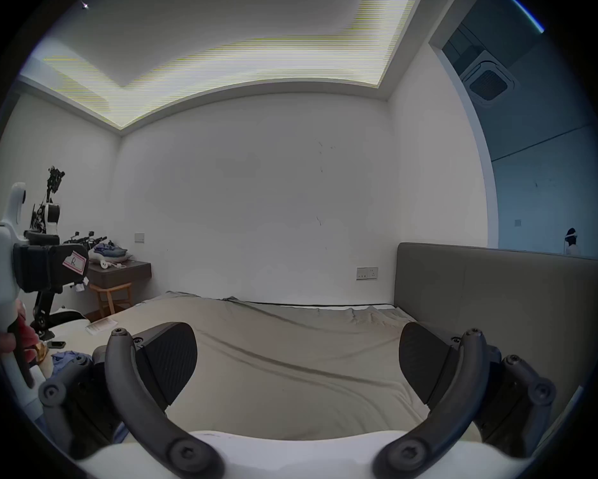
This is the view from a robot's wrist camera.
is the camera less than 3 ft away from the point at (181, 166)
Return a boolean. false
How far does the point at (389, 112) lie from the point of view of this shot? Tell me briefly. From where the picture was taken, the point at (389, 112) is about 4.2 ft away.
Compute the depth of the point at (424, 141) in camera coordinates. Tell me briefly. The distance from the camera to the point at (424, 141) is 3.0 ft.
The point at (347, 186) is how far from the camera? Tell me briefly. The camera sees the point at (347, 186) at a depth of 4.4 ft.
